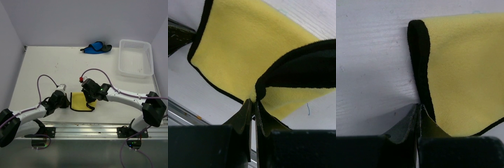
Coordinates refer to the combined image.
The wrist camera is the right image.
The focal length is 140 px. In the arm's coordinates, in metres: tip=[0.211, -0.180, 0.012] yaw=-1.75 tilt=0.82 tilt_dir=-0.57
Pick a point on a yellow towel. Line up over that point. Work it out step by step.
Yellow towel: pixel (480, 66)
Going straight down, the gripper lands at: (417, 104)
Gap right in the image ~ 0.077 m
Gap up in the image ~ 0.041 m
Image right, in the arm's axes = (cos(yaw), sin(yaw)) = (cos(-1.75), sin(-1.75)) = (-0.178, -0.984)
Image up, in the arm's axes = (-sin(yaw), cos(yaw)) = (0.984, -0.178)
Move = gap right * image right + gap up * image up = 0.077 * (-0.178, -0.984) + 0.041 * (0.984, -0.178) = (0.027, -0.083) m
Target = tip + move = (0.211, -0.180) + (0.027, -0.083) = (0.238, -0.263) m
Length of the move = sqrt(0.027**2 + (-0.083)**2) = 0.087 m
Lined up before moving (within 0.02 m)? 0.087 >= 0.02, so no
